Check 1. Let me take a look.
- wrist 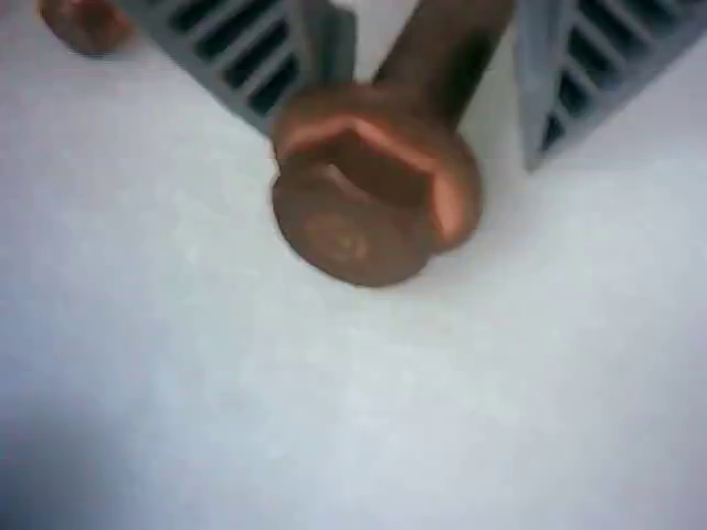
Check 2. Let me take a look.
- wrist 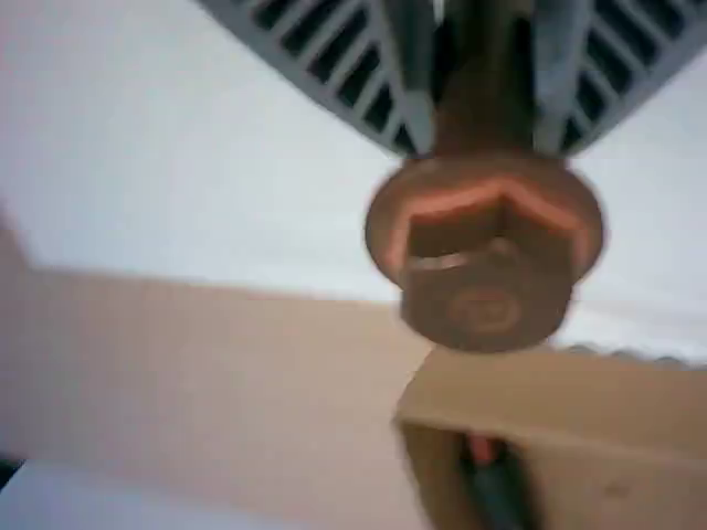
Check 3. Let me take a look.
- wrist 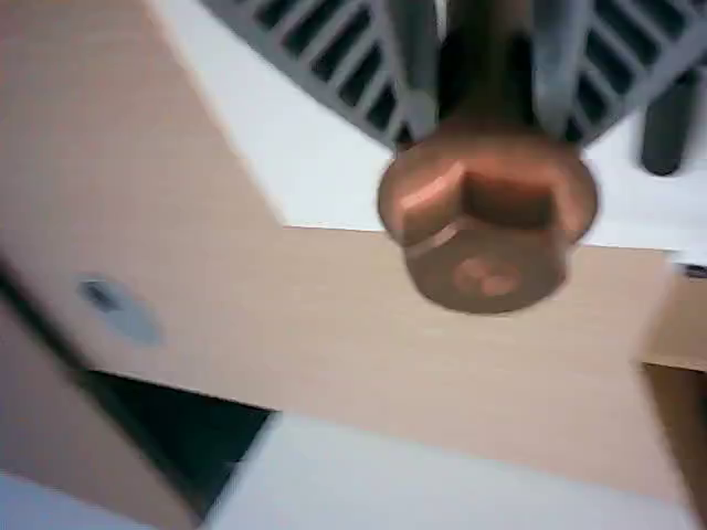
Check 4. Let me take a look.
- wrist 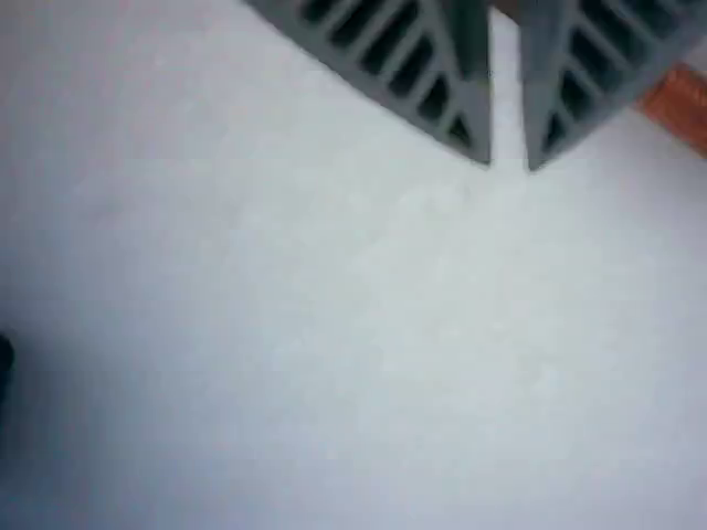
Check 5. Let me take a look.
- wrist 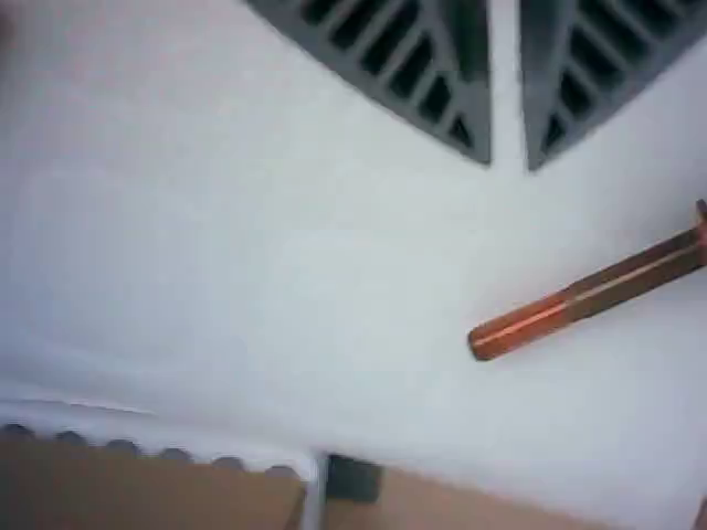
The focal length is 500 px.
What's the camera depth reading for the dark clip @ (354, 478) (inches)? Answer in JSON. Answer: {"estimate_in": 9.5}
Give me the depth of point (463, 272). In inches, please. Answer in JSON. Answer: {"estimate_in": 10.5}
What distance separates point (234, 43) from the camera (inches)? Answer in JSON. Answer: {"estimate_in": 10.8}
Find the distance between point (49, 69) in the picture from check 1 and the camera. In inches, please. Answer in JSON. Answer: {"estimate_in": 3.6}
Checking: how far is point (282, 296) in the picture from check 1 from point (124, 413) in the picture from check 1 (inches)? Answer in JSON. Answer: {"estimate_in": 2.1}
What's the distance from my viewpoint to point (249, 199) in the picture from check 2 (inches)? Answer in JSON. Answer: {"estimate_in": 13.3}
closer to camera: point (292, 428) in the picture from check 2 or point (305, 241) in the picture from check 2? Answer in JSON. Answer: {"estimate": "point (292, 428) in the picture from check 2"}
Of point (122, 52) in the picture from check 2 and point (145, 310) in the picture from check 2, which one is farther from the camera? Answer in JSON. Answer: {"estimate": "point (122, 52) in the picture from check 2"}
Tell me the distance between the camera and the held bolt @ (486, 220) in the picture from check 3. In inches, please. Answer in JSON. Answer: {"estimate_in": 3.0}
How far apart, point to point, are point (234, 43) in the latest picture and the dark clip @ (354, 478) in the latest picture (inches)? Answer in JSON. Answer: {"estimate_in": 9.2}
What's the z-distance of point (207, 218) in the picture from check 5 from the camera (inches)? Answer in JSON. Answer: {"estimate_in": 10.1}
